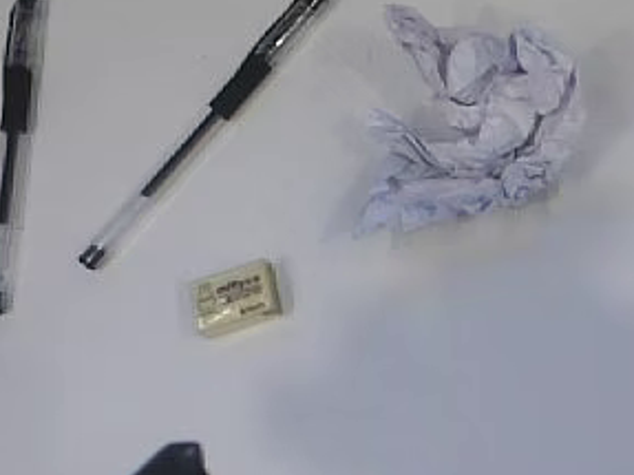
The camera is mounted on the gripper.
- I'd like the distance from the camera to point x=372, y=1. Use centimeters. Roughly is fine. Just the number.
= 46
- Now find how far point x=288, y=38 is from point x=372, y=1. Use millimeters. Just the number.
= 39
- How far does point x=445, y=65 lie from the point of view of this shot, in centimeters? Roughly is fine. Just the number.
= 41
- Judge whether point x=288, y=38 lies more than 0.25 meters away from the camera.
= yes
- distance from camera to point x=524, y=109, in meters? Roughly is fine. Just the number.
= 0.39
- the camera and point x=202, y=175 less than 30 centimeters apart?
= no
